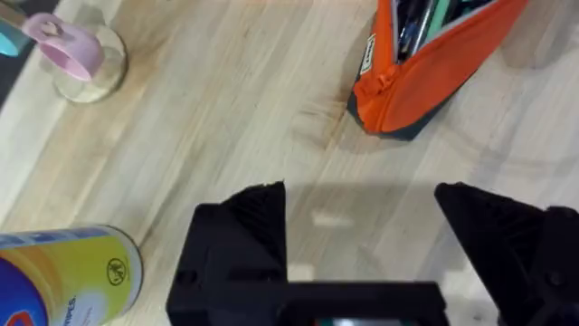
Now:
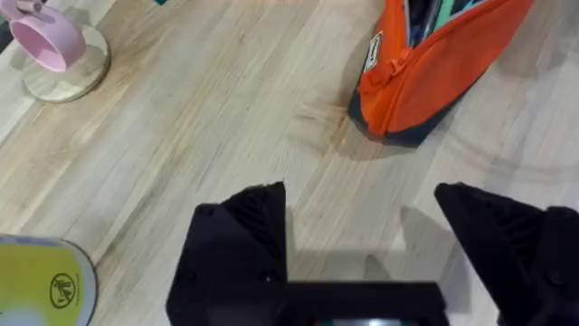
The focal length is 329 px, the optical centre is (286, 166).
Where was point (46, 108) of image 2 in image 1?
[78, 109]
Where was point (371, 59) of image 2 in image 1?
[367, 61]
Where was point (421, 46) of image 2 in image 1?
[406, 64]
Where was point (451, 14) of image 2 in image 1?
[440, 26]
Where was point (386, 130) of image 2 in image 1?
[380, 130]
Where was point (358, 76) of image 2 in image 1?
[357, 73]
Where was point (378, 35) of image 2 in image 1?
[374, 37]
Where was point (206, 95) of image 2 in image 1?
[217, 93]
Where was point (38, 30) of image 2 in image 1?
[63, 50]
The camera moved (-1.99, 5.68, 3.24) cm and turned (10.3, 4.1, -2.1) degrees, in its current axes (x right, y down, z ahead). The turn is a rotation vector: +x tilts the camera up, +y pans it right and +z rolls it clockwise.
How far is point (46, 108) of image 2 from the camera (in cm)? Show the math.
Match in image 1: (78, 109)
Lens distortion: small
With the camera's turn undone = (78, 109) rotated by (-10.3, -4.1, 2.1) degrees = (49, 159)
Shift in y = 159 - 108 = 51 px
Pixels from centre = 159 - 166 = -7 px
Depth = (focal length × move down - pixels from centre × move ahead) / shift = (329 × 5.68 - (-7) × 3.24) / 51 = (1868.72 - (-22.68)) / 51 = 1891.4 / 51 = 37.1 cm
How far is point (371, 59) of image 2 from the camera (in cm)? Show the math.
Match in image 1: (367, 61)
Lens distortion: small
With the camera's turn undone = (367, 61) rotated by (-10.3, -4.1, 2.1) degrees = (342, 127)
Shift in y = 127 - 59 = 68 px
Pixels from centre = 127 - 166 = -39 px
Depth = (focal length × move down - pixels from centre × move ahead) / shift = (329 × 5.68 - (-39) × 3.24) / 68 = (1868.72 - (-126.36)) / 68 = 1995.08 / 68 = 29.3 cm
